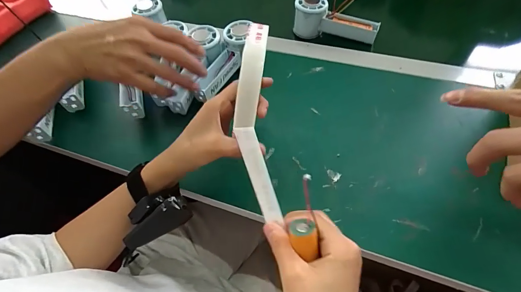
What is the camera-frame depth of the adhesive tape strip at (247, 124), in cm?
26.9
